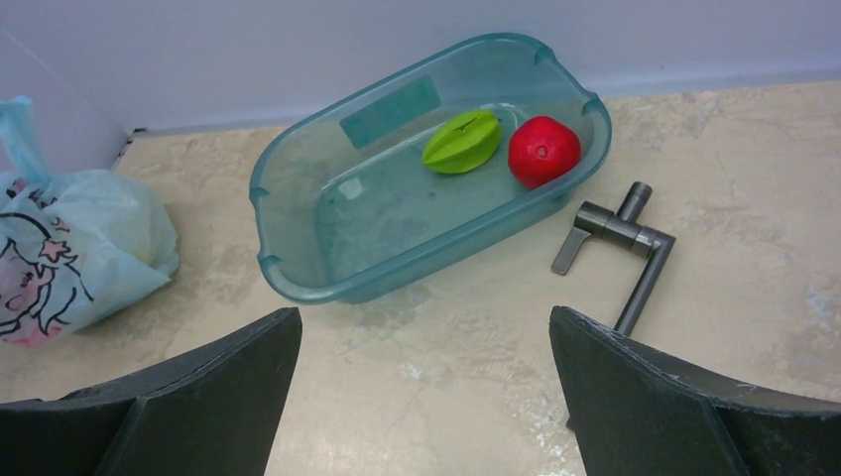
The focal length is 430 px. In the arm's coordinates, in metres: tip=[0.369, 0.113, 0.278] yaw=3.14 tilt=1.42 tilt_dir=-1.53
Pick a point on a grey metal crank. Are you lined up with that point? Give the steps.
Grey metal crank: at (620, 233)
Going straight down, the gripper lands at: (517, 446)
Offset right in the picture ~ 0.119 m
Offset up in the picture ~ 0.170 m
Picture right, in the arm's axes = (cos(yaw), sin(yaw)) = (cos(3.14), sin(3.14)) = (-1.000, 0.002)
Picture up, in the arm's axes = (-sin(yaw), cos(yaw)) = (-0.002, -1.000)
Move = offset right * picture right + offset up * picture up = 0.119 * (-1.000, 0.002) + 0.170 * (-0.002, -1.000) = (-0.119, -0.170) m
New position = tip + move = (0.369, 0.113) + (-0.119, -0.170) = (0.250, -0.057) m
Distance to move = sqrt((-0.119)**2 + (-0.170)**2) = 0.208 m
Lined up (within 0.02 m)? 0.208 >= 0.02, so no
